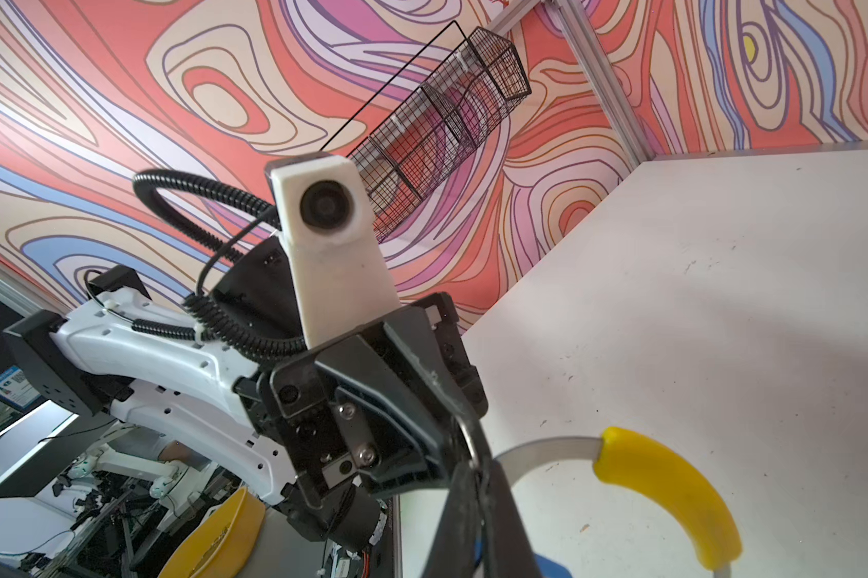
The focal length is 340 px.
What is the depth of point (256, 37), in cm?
56.5
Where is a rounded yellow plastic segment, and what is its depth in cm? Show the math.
Pixel: (638, 465)
Opposite edges: (602, 436), (740, 552)
Size in the image = √((740 - 602)² + (552 - 436)²) = 180 px
Real size ≈ 5.6 cm
Depth = focal length · real size / size in the image = 340 · 5.6 / 180 = 10.6 cm
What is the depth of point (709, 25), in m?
0.488
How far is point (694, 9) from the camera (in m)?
0.490
